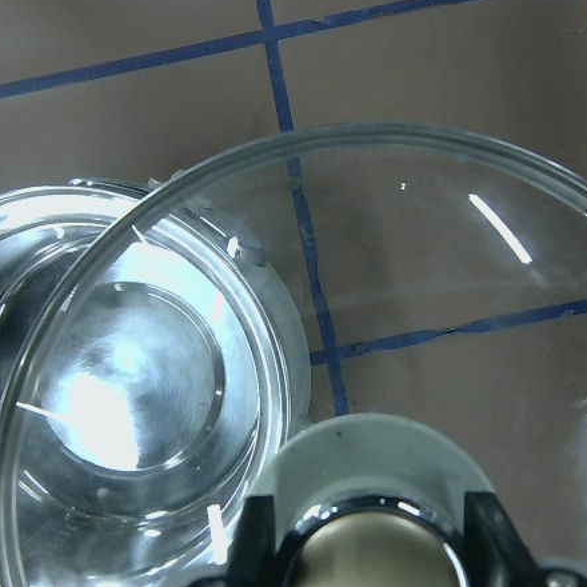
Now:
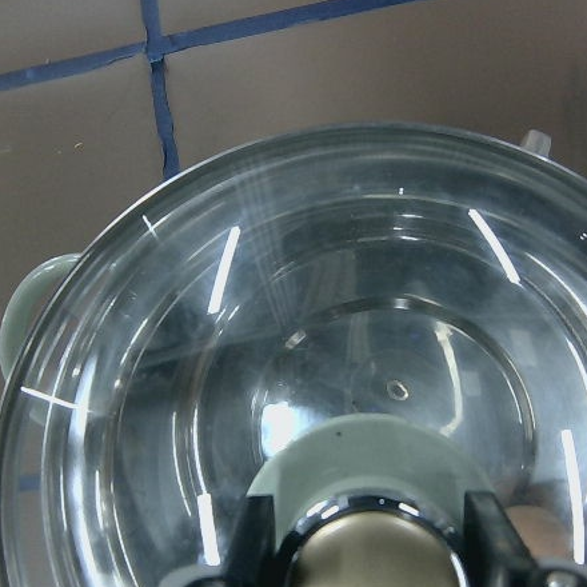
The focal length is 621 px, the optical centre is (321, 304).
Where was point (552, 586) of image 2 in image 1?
on the gripper
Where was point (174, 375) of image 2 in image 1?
out of view
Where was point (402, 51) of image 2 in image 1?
[135, 105]
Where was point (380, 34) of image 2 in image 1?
[119, 92]
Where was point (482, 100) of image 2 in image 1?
[193, 140]
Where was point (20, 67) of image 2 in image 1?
out of view
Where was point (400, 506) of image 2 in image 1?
moved
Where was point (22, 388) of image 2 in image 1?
out of view
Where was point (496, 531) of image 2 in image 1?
on the gripper
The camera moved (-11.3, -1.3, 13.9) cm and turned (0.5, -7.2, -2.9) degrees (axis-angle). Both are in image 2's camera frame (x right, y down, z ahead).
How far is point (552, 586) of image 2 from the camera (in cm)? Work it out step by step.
In image 1: it moves with the camera, so can't triangulate
Depth ≈ 10.8 cm
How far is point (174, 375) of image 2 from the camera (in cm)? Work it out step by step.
In image 1: out of view, so can't triangulate
Depth ≈ 25.4 cm
